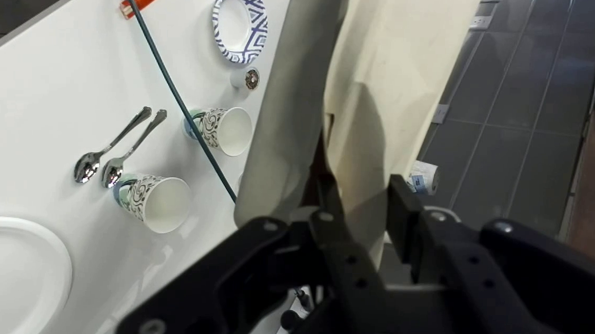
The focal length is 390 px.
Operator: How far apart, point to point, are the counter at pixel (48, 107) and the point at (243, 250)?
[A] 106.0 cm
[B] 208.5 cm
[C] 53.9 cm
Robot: C
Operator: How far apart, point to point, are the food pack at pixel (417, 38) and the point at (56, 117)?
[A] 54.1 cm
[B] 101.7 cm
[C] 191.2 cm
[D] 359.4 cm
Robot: A
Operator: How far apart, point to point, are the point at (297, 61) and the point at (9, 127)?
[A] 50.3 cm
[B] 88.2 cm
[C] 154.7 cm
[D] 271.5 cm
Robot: A
